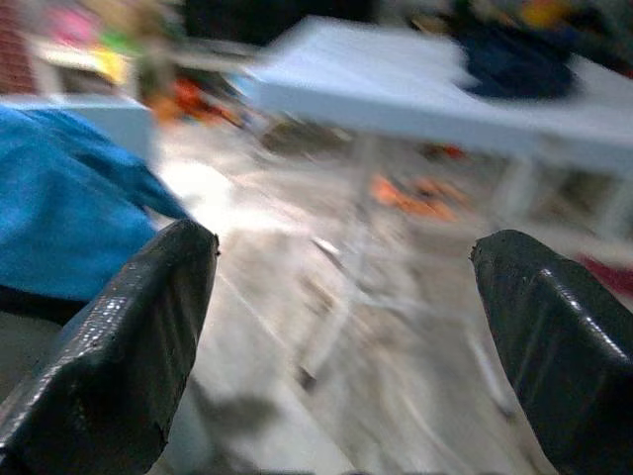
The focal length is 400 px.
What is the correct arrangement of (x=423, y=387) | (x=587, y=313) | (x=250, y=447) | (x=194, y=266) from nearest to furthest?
(x=587, y=313) → (x=194, y=266) → (x=250, y=447) → (x=423, y=387)

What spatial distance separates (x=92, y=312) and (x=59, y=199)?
37.3 cm

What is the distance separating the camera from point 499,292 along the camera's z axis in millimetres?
88

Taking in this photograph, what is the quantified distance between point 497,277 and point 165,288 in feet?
0.229

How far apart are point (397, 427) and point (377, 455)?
0.263ft

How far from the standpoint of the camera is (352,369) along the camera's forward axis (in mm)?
996

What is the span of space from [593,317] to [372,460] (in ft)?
2.953

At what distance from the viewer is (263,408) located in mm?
888

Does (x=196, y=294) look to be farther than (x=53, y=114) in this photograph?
No

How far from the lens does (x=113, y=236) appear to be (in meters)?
0.398

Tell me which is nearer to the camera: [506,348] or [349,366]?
[506,348]

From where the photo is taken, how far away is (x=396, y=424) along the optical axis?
89.9cm

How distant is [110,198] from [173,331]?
1.284 feet

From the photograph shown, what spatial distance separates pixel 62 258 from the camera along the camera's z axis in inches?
14.62

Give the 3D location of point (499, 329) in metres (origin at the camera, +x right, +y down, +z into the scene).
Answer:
(0.041, 0.021, 0.089)

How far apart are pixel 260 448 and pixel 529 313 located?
34.47 inches

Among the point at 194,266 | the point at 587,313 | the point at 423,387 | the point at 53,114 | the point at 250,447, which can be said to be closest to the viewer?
the point at 587,313

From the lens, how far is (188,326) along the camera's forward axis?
0.269 feet

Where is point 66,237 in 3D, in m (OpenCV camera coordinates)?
(-0.238, 0.000, 0.371)

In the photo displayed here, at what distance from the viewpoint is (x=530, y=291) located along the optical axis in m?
0.075

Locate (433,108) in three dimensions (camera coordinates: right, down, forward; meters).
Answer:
(0.142, -0.158, 0.487)

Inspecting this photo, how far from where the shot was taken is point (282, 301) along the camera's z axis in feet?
3.762
